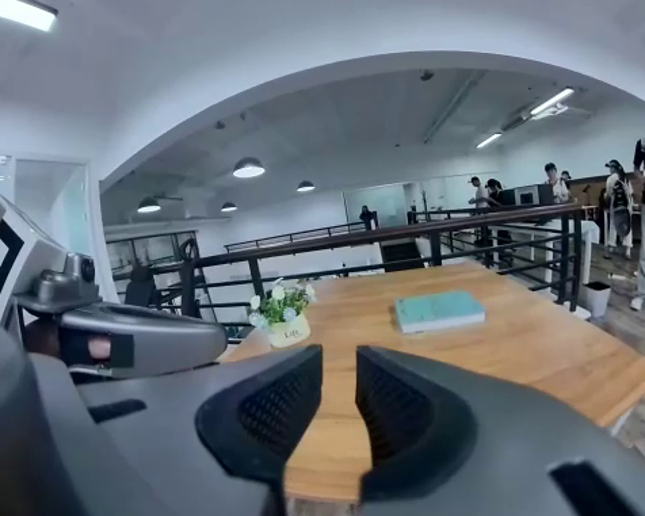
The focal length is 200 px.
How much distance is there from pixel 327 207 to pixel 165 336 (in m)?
5.887

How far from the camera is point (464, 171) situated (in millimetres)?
4777

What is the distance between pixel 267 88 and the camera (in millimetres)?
1185

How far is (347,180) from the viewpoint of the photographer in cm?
548.7

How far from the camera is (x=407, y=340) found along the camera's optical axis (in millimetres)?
483

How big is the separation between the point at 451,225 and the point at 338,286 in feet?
2.651

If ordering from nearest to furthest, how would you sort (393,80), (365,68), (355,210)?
(365,68), (393,80), (355,210)

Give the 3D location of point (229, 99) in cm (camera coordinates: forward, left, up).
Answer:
(121.2, 71.3, 116.4)

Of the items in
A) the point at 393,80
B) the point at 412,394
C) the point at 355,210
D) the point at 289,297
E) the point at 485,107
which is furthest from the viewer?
the point at 355,210

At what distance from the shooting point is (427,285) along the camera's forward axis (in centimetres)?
81.1

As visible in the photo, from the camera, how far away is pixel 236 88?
1178 mm

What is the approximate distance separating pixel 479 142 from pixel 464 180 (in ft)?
4.399

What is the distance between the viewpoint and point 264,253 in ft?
4.597

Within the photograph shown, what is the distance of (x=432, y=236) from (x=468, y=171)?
18.182ft

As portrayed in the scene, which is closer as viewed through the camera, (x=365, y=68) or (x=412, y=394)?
(x=412, y=394)

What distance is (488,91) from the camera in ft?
8.416

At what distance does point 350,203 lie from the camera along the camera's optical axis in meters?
5.834

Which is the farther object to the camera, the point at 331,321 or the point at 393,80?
the point at 393,80

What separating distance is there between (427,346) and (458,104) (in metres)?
5.274

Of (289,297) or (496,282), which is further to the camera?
(496,282)

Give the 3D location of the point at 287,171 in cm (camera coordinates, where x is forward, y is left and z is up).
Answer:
(568.6, 104.3, 254.7)

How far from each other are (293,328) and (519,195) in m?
3.083

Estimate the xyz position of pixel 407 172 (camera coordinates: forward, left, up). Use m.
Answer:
(5.148, -2.364, 2.402)
